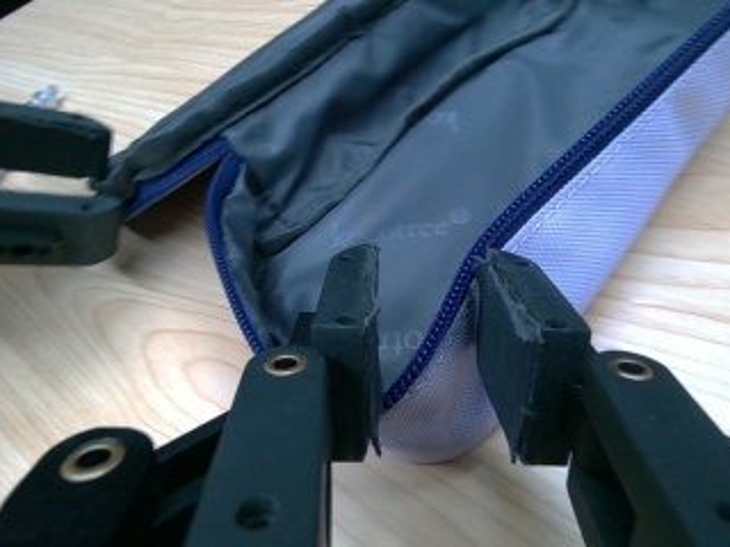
What is the distance between the camera and the spot at (x=254, y=331)?
a: 0.023 metres b: 0.133 metres c: 0.041 metres d: 0.074 metres
b
At what distance from the camera does the spot at (x=258, y=201) appear?
a: 0.131 metres b: 0.184 metres c: 0.093 metres d: 0.258 metres
b
Estimate depth: the spot at (x=336, y=488).
a: 0.057 metres b: 0.122 metres c: 0.026 metres d: 0.265 metres
b
Would you say the spot at (x=268, y=35) or the spot at (x=430, y=436) is farther from the camera?
a: the spot at (x=268, y=35) b: the spot at (x=430, y=436)
a
How far into the scene is the spot at (x=213, y=103), counting from the camera?
a: 0.090 metres b: 0.194 metres c: 0.042 metres
b
